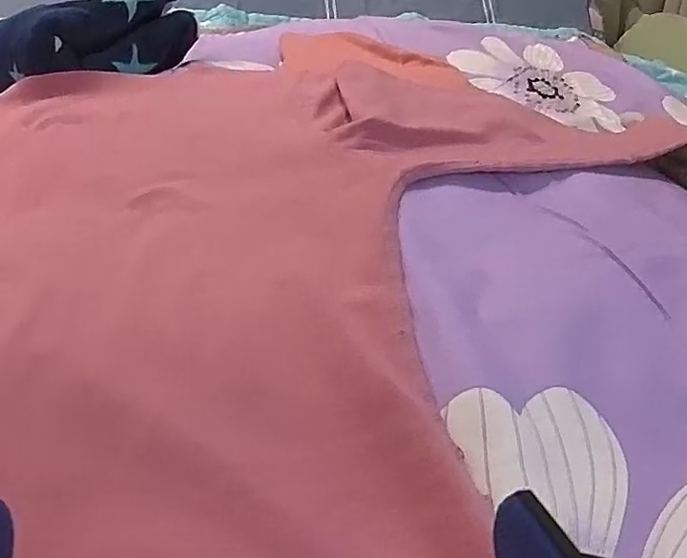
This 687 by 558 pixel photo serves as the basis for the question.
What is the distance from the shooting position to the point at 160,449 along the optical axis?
7.67 inches

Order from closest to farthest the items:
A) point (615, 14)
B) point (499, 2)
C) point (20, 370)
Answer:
point (20, 370) → point (499, 2) → point (615, 14)

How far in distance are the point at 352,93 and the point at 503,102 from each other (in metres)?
0.142

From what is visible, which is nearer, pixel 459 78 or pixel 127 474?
pixel 127 474

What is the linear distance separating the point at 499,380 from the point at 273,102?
27.7cm

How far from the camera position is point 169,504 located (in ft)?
0.587

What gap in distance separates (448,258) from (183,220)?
139 millimetres

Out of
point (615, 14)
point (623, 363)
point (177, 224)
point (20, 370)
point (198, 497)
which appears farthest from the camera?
point (615, 14)

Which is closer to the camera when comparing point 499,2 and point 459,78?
point 459,78

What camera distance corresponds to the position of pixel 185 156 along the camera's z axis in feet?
1.169

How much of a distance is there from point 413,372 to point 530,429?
5.3 centimetres

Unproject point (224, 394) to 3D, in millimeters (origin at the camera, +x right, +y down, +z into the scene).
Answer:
(-45, 44, 218)

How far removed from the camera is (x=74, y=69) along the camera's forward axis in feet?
1.429

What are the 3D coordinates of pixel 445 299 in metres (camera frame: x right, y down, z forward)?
(0.047, 0.009, 0.270)

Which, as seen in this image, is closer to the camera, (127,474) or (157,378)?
(127,474)

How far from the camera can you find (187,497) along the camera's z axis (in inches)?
7.17

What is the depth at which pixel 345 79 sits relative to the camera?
0.426 meters

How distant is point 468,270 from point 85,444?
0.634 ft

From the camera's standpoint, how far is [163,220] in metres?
0.302

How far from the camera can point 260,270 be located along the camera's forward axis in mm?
275

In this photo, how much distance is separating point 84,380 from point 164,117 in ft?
0.792

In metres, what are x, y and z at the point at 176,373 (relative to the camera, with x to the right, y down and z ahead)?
(-0.065, 0.037, 0.223)

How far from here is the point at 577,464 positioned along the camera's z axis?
0.687 ft
